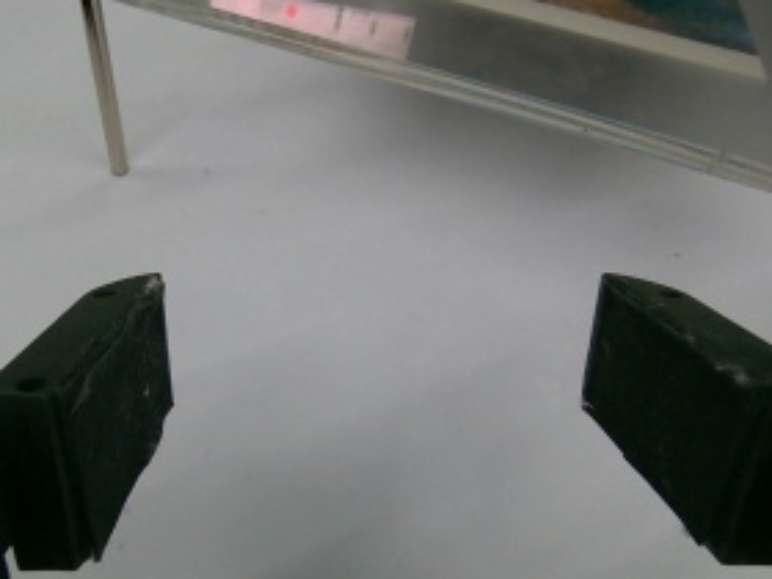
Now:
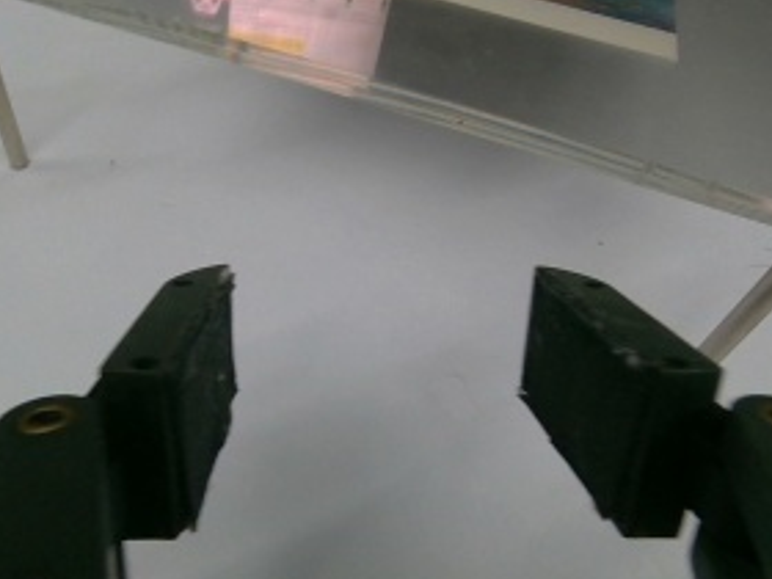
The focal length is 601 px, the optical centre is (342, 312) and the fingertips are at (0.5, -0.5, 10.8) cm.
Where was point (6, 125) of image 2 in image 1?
[113, 134]
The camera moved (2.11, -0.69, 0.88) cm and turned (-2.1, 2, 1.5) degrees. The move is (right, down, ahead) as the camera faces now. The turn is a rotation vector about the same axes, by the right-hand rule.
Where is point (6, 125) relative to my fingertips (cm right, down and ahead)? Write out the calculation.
Match in image 1: (113, 134)
Lens distortion: small
Corrected for the turn = (113, 134) rotated by (2.1, -2, -1.5) degrees = (81, 114)
Disparity in x = 81 - 6 = 75 px
Pixels from centre = 81 - 342 = -261 px
Depth = (focal length * move right - pixels from centre * move ahead) / disparity = (601 * 2.11 - (-261) * 0.88) / 75 = (1268.11 - (-229.68)) / 75 = 1497.79 / 75 = 20.0 cm
Right of the camera = (x - centre x) * depth / focal length = (6 - 342) * 20.0 / 601 = -11.2 cm
Down from the camera = (y - centre y) * depth / focal length = (125 - 312) * 20.0 / 601 = -6.2 cm
From the fingertips = (right, down, depth) - fingertips = (-11.2, -6.2, 20.0) - (0.5, -0.5, 10.8) = (-11.7, -5.7, 9.2) cm
If I closed now, would that point be between the fingertips? no
